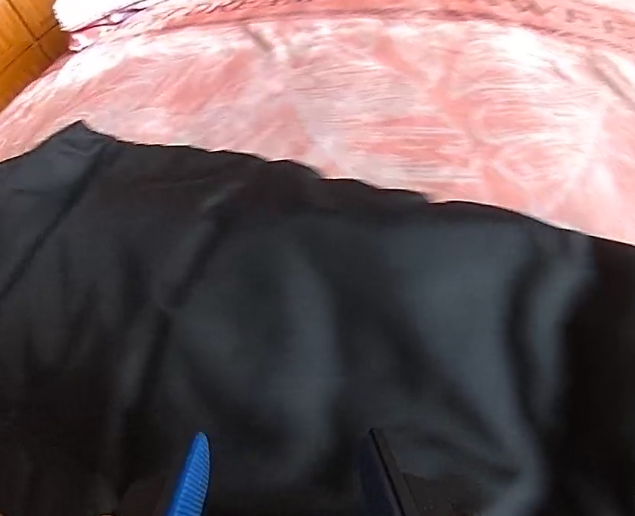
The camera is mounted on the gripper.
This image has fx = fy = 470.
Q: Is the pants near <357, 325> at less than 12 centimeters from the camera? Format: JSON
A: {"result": false}
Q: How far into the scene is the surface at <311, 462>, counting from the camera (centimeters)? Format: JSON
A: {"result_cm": 14.4}
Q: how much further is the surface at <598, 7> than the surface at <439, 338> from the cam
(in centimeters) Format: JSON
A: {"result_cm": 18.0}
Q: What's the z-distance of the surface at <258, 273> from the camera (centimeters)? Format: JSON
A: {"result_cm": 18.2}
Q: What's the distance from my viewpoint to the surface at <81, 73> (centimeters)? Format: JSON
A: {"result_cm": 55.3}
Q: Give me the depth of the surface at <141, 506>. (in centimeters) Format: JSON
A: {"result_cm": 7.8}
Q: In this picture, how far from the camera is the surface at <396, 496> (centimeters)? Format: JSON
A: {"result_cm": 8.3}
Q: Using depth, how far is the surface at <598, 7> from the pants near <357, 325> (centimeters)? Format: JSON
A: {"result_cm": 42.3}
